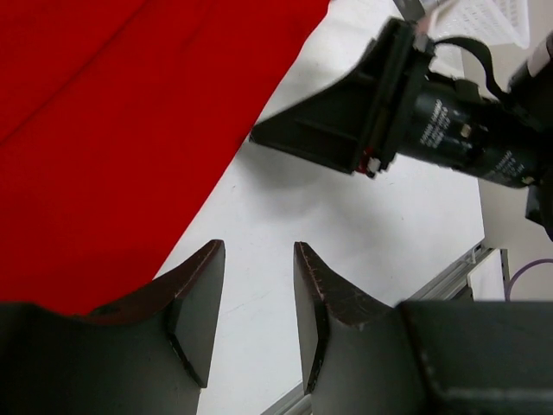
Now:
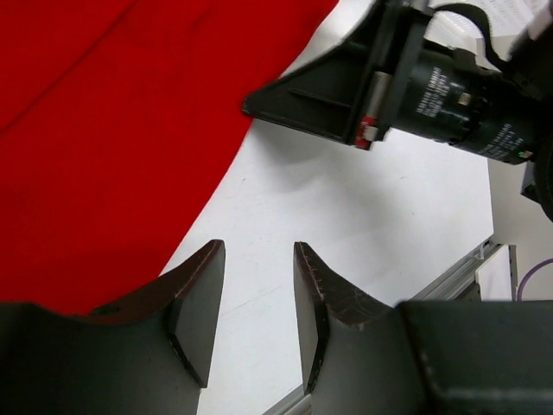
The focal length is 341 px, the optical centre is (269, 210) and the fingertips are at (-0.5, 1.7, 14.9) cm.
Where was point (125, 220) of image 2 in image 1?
[119, 227]
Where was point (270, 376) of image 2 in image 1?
[265, 379]
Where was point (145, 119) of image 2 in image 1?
[139, 131]
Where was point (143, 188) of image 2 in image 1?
[136, 196]
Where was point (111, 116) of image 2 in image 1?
[106, 127]
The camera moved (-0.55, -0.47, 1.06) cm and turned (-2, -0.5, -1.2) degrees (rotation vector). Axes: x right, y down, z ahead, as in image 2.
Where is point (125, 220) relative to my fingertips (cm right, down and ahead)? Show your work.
Match in image 1: (119, 227)
Lens distortion: small
Without the rotation = (119, 227) rotated by (2, 0.5, 1.2) degrees = (122, 212)
Parallax in y = 212 - 220 = -8 px, too small to triangulate
Depth ~ 19.9 cm
Right of the camera = (x - centre x) * depth / focal length = (125 - 269) * 19.9 / 341 = -8.4 cm
Down from the camera = (y - centre y) * depth / focal length = (220 - 210) * 19.9 / 341 = 0.6 cm
From the fingertips = (right, down, depth) - fingertips = (-8.4, 0.6, 19.9) - (-0.5, 1.7, 14.9) = (-7.9, -1.1, 5.0) cm
Is that point where the fingertips would close? no
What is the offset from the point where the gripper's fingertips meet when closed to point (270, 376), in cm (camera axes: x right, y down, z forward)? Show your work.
Match in image 1: (265, 379)
Lens distortion: small
Without the rotation = (265, 379) rotated by (2, 0.5, 1.2) degrees = (265, 364)
Parallax in y = 364 - 376 = -12 px
Pixels from centre = 364 - 210 = 154 px
Depth = (focal length * move down - pixels from centre * move ahead) / parallax = (341 * (-0.47) - 154 * 1.06) / (-12) = (-160.27 - 163.24) / (-12) = -323.51 / (-12) = 27.0 cm
Right of the camera = (x - centre x) * depth / focal length = (270 - 269) * 27.0 / 341 = 0.1 cm
Down from the camera = (y - centre y) * depth / focal length = (376 - 210) * 27.0 / 341 = 13.1 cm
From the fingertips = (right, down, depth) - fingertips = (0.1, 13.1, 27.0) - (-0.5, 1.7, 14.9) = (0.6, 11.4, 12.1) cm
Is that point where the fingertips would close? no
